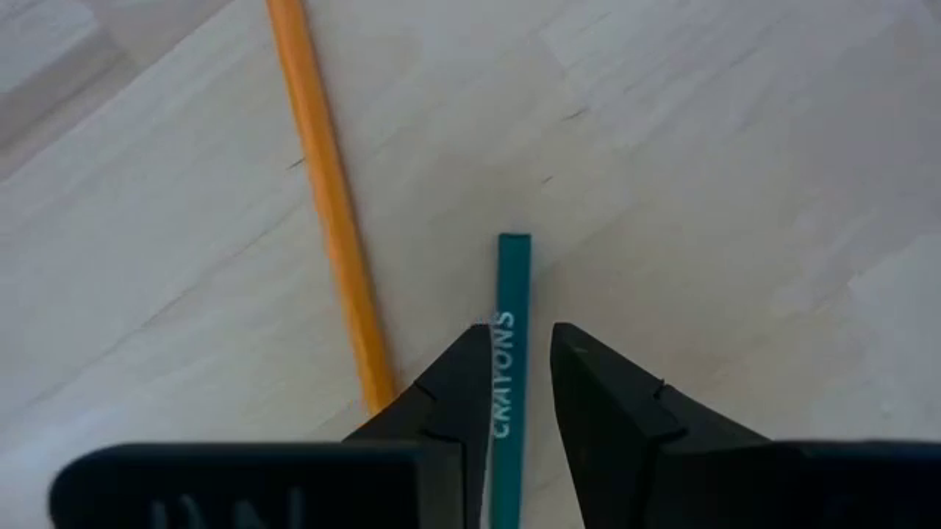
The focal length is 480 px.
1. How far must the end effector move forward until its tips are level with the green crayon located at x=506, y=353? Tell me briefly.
About 0.6 cm along the axis.
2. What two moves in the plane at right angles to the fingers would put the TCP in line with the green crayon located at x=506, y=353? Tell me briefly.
0.2 cm to the left and 0.3 cm down, roughly.
